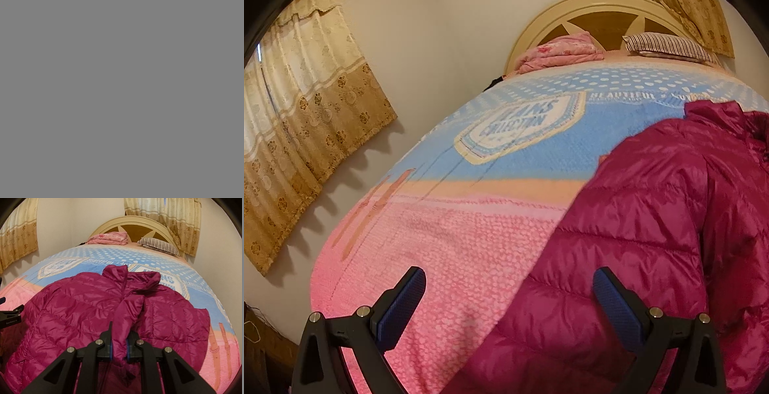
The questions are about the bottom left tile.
Operator: Which has the lower depth value, the cream headboard located at 136,222 or the magenta quilted puffer jacket located at 75,312?
Robot: The magenta quilted puffer jacket.
Operator: What distance separates the cream headboard located at 136,222 from the magenta quilted puffer jacket located at 75,312?
Robot: 168.3 centimeters.
Operator: Estimate the distance from the camera to the folded pink quilt located at 110,238.
Robot: 106.4 centimeters.
Operator: Is the striped pillow located at 160,244 in front of pixel 180,306, as seen from the camera?
Robot: No.
Operator: Need the closer of pixel 112,239 and pixel 79,227 to the camera.
Robot: Pixel 112,239.
